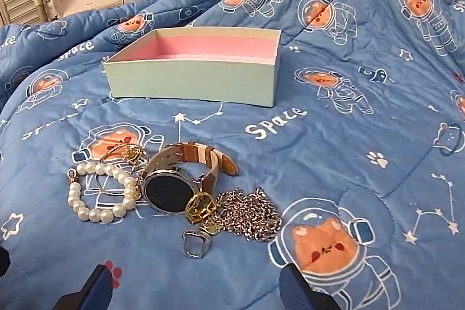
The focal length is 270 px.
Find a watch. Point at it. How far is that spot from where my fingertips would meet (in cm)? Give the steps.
Where the fingertips would meet: pixel (196, 269), depth ~ 12.9 cm
Watch: pixel (169, 187), depth ~ 18.2 cm
Ahead = object depth - fingertip depth = 18.2 - 12.9 = 5.3 cm
Right of the fingertips ~ -1.8 cm
Down from the fingertips ~ -4.1 cm
Distance = sqrt(ahead**2 + right**2 + down**2) = sqrt(5.3**2 + (-1.8)**2 + (-4.1)**2) = 6.9 cm
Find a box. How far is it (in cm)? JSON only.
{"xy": [216, 64], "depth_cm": 24.8}
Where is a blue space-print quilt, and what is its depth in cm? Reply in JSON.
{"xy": [399, 152], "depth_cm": 20.7}
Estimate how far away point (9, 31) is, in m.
0.359
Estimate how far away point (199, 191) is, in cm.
18.1
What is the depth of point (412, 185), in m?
0.182
